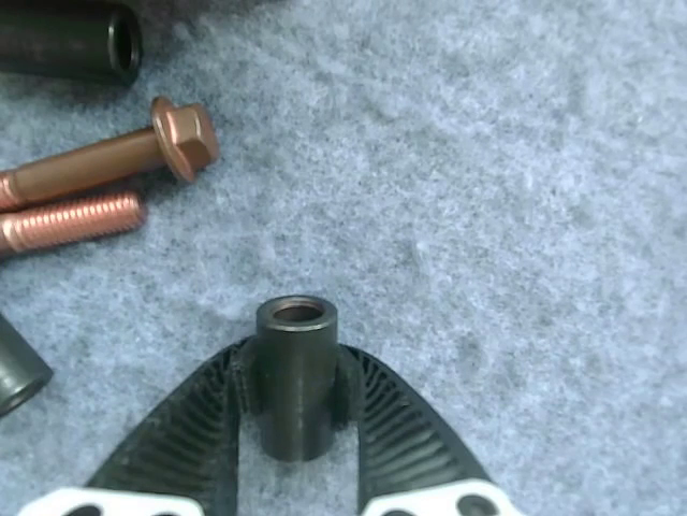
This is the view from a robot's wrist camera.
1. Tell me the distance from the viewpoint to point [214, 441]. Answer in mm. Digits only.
88
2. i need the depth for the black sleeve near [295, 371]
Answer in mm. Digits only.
105
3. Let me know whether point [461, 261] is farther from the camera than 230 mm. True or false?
False
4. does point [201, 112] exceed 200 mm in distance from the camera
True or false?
False
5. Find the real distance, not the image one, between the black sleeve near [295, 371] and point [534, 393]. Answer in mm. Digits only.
70
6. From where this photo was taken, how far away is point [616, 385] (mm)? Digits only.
134
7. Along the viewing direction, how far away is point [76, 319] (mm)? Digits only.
130
